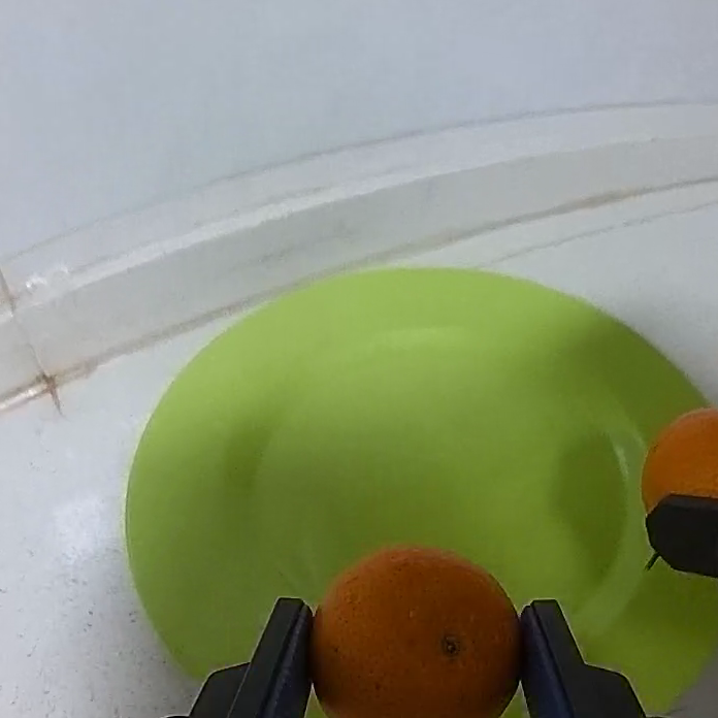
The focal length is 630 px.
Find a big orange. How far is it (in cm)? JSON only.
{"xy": [414, 646], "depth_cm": 9.9}
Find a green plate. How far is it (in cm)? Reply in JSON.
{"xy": [483, 418], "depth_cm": 24.6}
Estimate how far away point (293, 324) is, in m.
0.262
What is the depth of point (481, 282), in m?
0.279
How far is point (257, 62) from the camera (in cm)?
22.8
